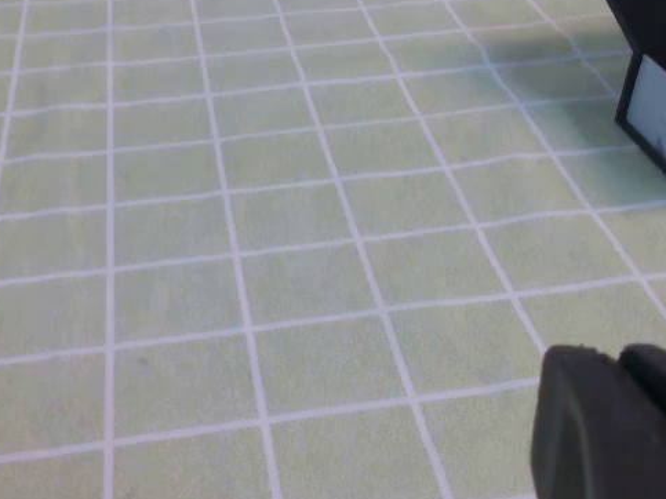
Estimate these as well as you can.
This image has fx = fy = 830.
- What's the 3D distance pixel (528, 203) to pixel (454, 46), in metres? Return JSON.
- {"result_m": 0.138}
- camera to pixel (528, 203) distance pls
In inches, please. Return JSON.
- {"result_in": 13.9}
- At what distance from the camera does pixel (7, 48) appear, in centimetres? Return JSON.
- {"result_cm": 44.9}
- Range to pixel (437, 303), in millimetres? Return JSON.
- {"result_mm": 308}
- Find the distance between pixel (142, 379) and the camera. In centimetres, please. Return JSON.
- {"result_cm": 27.9}
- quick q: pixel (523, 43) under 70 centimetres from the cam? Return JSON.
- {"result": true}
